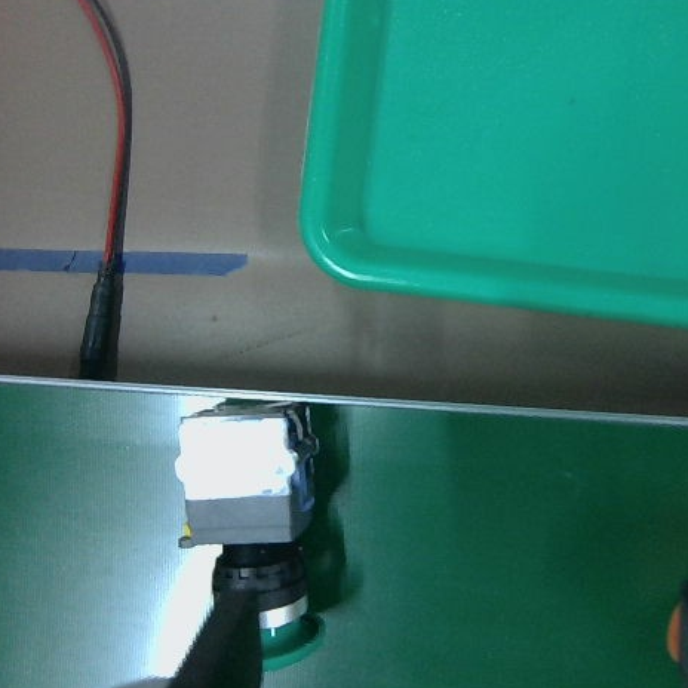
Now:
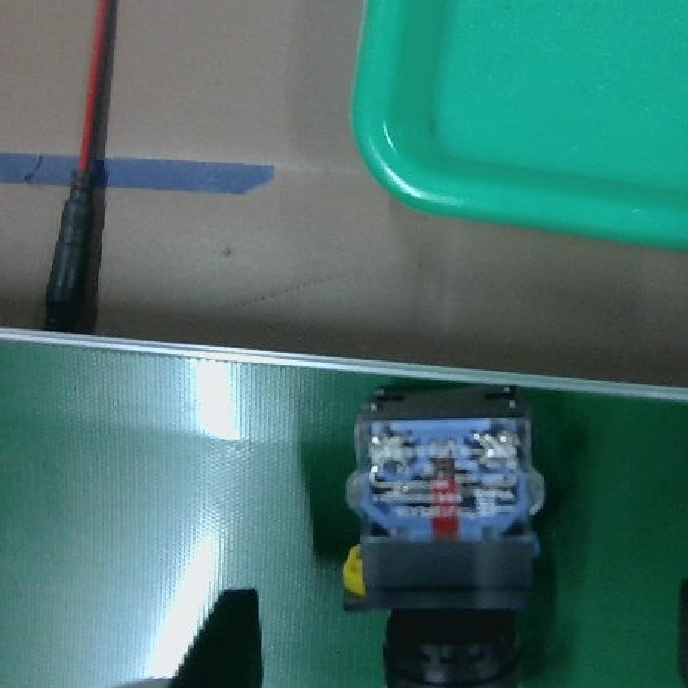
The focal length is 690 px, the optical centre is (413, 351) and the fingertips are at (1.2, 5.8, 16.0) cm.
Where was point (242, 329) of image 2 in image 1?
[226, 375]
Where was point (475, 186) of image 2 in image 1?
[388, 267]
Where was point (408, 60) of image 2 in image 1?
[339, 180]
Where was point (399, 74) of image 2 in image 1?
[332, 191]
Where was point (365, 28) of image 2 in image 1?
[307, 161]
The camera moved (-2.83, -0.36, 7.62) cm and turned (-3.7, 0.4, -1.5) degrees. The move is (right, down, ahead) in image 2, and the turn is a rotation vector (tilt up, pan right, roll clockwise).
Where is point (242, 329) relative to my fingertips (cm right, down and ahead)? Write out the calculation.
Match in image 1: (226, 375)
Lens distortion: small
Corrected for the turn = (226, 375) rotated by (3.7, -0.4, 1.5) degrees = (221, 325)
Shift in x = 221 - 242 = -21 px
Pixels from centre = 221 - 413 = -192 px
Depth = (focal length * move right - pixels from centre * move ahead) / shift = (690 * (-2.83) - (-192) * 7.62) / (-21) = (-1952.7 - (-1463.04)) / (-21) = -489.66 / (-21) = 23.3 cm
Right of the camera = (x - centre x) * depth / focal length = (242 - 413) * 23.3 / 690 = -5.8 cm
Down from the camera = (y - centre y) * depth / focal length = (329 - 351) * 23.3 / 690 = -0.7 cm
From the fingertips = (right, down, depth) - fingertips = (-5.8, -0.7, 23.3) - (1.2, 5.8, 16.0) = (-7.0, -6.5, 7.3) cm
Would closing now pinch that exact spot? no
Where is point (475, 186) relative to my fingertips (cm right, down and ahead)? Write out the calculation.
Match in image 1: (388, 267)
Lens distortion: small
Corrected for the turn = (388, 267) rotated by (3.7, -0.4, 1.5) degrees = (386, 221)
Shift in x = 386 - 475 = -89 px
Pixels from centre = 386 - 413 = -27 px
Depth = (focal length * move right - pixels from centre * move ahead) / shift = (690 * (-2.83) - (-27) * 7.62) / (-89) = (-1952.7 - (-205.74)) / (-89) = -1746.96 / (-89) = 19.6 cm
Right of the camera = (x - centre x) * depth / focal length = (475 - 413) * 19.6 / 690 = 1.8 cm
Down from the camera = (y - centre y) * depth / focal length = (186 - 351) * 19.6 / 690 = -4.7 cm
From the fingertips = (right, down, depth) - fingertips = (1.8, -4.7, 19.6) - (1.2, 5.8, 16.0) = (0.6, -10.5, 3.6) cm
Would closing now pinch that exact spot? no
